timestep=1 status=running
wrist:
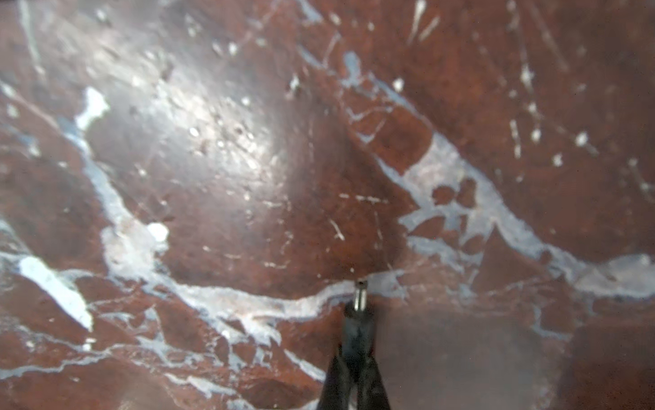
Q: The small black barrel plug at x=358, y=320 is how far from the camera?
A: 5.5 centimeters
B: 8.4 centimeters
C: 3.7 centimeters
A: B: 8.4 centimeters
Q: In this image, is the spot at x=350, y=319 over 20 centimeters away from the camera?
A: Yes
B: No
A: B: No
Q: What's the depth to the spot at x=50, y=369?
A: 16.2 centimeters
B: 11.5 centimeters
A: B: 11.5 centimeters
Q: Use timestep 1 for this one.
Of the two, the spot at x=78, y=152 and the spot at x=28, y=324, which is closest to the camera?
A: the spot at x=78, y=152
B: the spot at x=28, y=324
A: A: the spot at x=78, y=152
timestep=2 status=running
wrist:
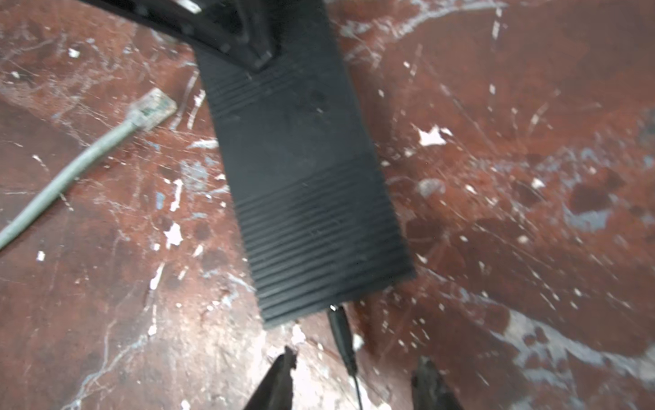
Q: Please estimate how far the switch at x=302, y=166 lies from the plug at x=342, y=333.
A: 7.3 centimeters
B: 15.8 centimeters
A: A: 7.3 centimeters
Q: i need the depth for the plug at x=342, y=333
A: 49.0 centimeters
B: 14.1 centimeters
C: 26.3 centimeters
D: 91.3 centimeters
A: B: 14.1 centimeters
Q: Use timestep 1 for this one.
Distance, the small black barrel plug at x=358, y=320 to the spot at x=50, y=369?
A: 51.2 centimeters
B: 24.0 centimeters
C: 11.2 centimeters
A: C: 11.2 centimeters
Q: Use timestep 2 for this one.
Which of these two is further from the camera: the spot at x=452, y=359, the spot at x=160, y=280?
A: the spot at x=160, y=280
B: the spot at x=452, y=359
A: A: the spot at x=160, y=280
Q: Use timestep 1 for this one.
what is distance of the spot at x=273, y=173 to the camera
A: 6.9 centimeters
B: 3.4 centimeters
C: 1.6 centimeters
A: A: 6.9 centimeters
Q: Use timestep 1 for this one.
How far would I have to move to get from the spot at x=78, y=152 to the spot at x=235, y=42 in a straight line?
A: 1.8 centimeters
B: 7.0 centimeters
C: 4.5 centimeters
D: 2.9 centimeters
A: C: 4.5 centimeters
